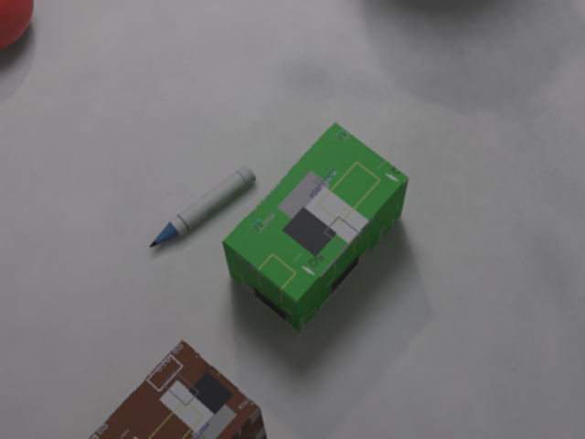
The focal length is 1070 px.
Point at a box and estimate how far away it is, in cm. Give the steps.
Location: (315, 226)
Edges: (253, 295), (377, 155)
Apparent span = √((377 - 253)² + (295 - 155)²) = 187 px
True span ≈ 14.0 cm
Distance = focal length × true span / apparent span = 1070 × 14.0 / 187 = 80.1 cm
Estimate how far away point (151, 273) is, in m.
0.821
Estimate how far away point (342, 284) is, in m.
0.815
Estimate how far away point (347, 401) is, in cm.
78.2
